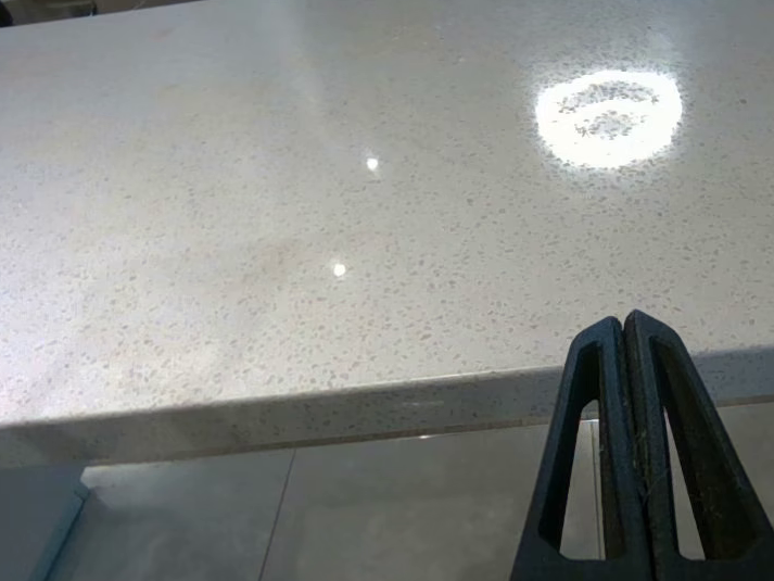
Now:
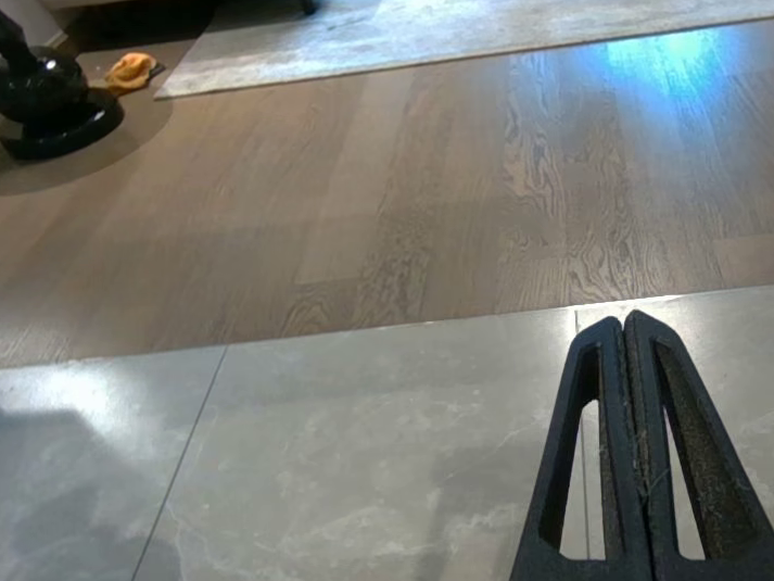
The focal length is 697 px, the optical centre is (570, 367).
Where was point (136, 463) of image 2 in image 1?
[228, 559]
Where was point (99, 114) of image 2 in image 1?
hidden
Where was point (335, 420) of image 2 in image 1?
[393, 523]
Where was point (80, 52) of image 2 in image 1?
hidden
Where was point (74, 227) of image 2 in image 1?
hidden
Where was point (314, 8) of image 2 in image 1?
hidden
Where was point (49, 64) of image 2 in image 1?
hidden
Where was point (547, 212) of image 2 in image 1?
hidden
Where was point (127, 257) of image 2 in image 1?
hidden
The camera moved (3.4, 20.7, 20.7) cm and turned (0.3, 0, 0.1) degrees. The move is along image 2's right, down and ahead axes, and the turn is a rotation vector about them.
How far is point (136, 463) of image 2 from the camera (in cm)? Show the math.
Match in image 1: (228, 559)
Lens distortion: small
Corrected for the turn = (228, 559) rotated by (-0.3, 0, -0.1) degrees = (228, 564)
Parallax in y = 564 - 463 = 101 px
Pixels from centre = 564 - 367 = 197 px
Depth = (focal length * move down - pixels from centre * move ahead) / parallax = (697 * 20.7 - 197 * 20.7) / 101 = (14427.9 - 4077.9) / 101 = 10350 / 101 = 102.5 cm
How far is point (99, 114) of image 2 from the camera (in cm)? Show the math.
Match in image 1: hidden, so can't triangulate
Depth ≈ 167.7 cm
